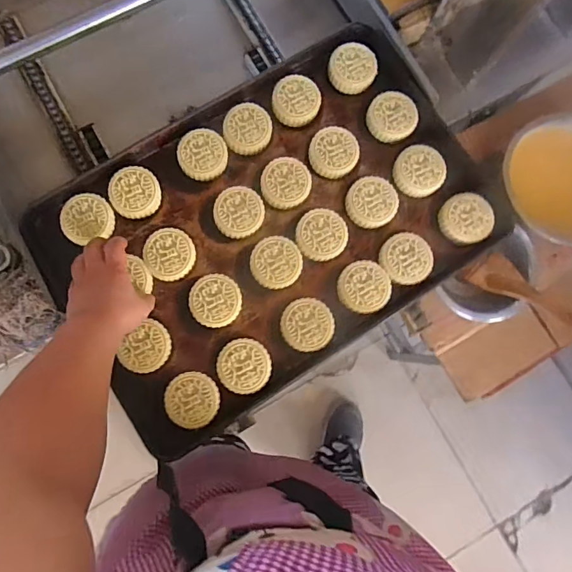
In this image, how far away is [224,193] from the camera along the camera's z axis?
643mm

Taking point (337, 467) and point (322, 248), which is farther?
point (337, 467)

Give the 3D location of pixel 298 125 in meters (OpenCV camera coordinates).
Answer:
(0.015, -0.240, 0.680)

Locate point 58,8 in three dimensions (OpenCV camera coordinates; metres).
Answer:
(-0.262, -0.319, 0.496)

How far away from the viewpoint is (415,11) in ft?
2.344

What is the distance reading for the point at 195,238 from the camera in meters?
0.648

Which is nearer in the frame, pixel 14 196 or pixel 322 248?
pixel 322 248

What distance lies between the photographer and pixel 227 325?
63.9 cm

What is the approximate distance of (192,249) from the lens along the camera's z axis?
628 millimetres

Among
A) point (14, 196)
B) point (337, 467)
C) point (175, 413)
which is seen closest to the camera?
point (175, 413)

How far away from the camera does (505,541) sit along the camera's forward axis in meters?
1.358

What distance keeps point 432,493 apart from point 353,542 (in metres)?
1.109

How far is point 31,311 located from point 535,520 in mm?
1432

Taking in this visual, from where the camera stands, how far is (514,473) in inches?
53.97

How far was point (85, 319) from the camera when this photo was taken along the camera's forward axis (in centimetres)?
43.8

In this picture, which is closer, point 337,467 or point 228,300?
point 228,300

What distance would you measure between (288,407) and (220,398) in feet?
2.236

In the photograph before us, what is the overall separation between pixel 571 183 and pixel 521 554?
1.074m

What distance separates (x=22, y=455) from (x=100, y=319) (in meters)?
0.184

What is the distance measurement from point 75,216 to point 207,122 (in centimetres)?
23.9

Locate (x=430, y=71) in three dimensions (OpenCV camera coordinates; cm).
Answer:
(24.0, -36.4, 79.0)

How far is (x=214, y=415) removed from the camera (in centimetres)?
59.7

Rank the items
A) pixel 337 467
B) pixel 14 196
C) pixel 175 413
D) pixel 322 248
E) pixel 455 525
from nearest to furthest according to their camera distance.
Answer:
pixel 175 413 < pixel 322 248 < pixel 14 196 < pixel 337 467 < pixel 455 525
